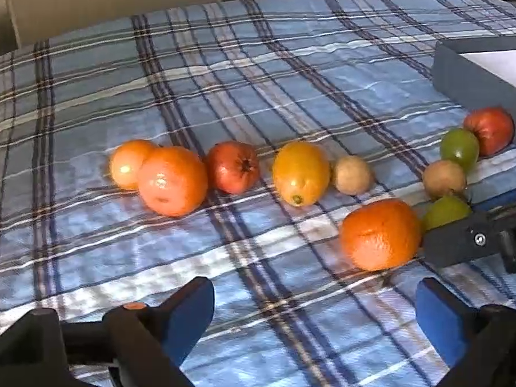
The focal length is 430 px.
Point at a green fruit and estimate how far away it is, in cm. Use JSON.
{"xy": [458, 145], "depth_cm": 26.1}
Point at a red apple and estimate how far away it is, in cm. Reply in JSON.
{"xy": [492, 124], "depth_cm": 27.3}
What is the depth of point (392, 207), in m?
0.199
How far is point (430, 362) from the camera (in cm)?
15.9
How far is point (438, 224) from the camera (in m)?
0.204
